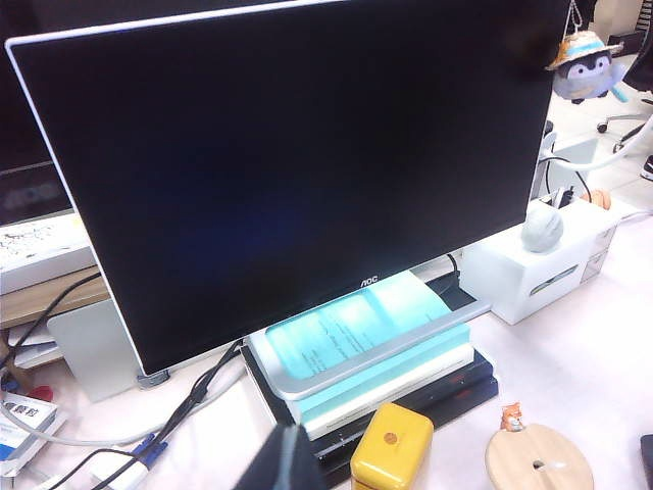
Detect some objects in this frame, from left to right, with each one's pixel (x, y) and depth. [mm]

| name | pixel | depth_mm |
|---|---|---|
| black computer monitor | [31, 186] | 646 |
| black cable | [199, 389] | 658 |
| black computer monitor | [231, 175] | 407 |
| light blue book | [312, 342] | 606 |
| yellow box | [390, 454] | 436 |
| small fox figurine | [511, 413] | 512 |
| round wooden lid | [535, 457] | 482 |
| penguin plush toy | [584, 66] | 486 |

